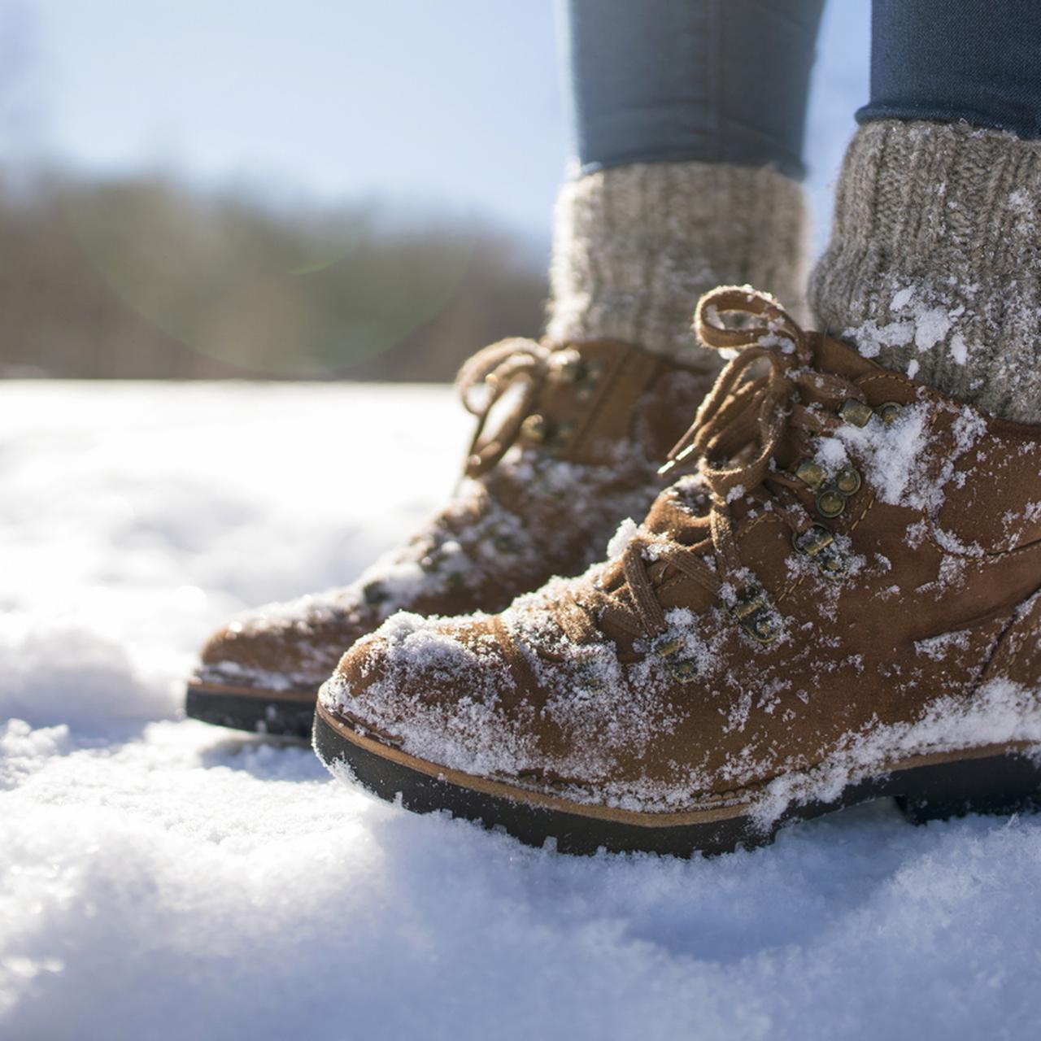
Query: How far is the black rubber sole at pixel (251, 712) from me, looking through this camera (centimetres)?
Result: Roughly 54.3cm
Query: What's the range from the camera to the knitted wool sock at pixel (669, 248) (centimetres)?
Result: Roughly 60.3cm
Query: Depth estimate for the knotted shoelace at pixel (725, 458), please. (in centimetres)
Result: Roughly 50.2cm
